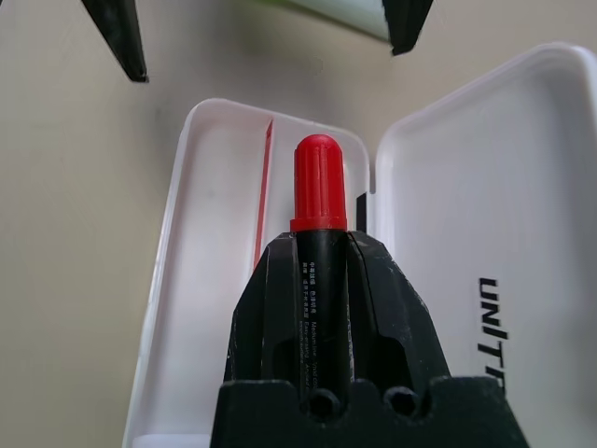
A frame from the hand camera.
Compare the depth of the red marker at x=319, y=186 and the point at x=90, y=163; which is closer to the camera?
Closer: the red marker at x=319, y=186
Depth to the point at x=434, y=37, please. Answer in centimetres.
22.5 centimetres.
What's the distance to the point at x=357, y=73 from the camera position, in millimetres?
Approximately 196 millimetres.
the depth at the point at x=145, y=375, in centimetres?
Close to 12.5 centimetres.
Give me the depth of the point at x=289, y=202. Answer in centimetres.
Estimated at 15.9 centimetres.
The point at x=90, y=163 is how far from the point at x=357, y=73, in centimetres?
13.8 centimetres or so.
